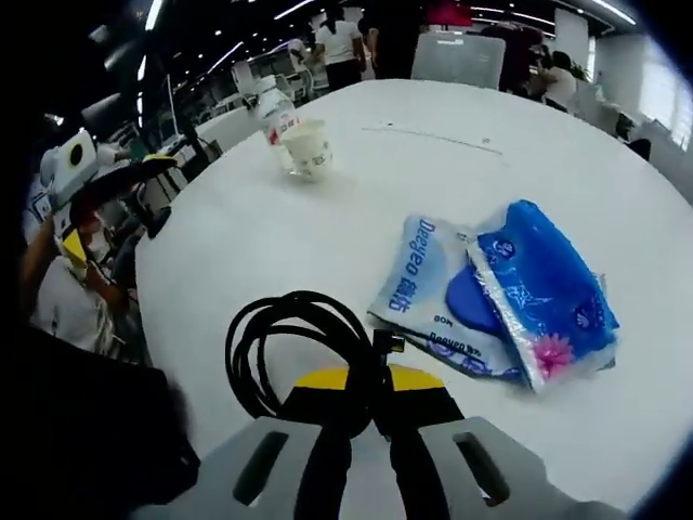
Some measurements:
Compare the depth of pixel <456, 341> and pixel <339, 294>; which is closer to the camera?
Pixel <456, 341>.
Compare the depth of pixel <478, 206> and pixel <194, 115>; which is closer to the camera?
Pixel <478, 206>.
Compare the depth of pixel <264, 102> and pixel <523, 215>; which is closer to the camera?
Pixel <523, 215>.
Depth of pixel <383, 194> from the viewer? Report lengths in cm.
Roughly 28.6 centimeters.
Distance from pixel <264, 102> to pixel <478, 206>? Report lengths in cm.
Roughly 33.7 centimeters.
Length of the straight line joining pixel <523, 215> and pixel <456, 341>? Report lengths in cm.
Roughly 11.2 centimeters.
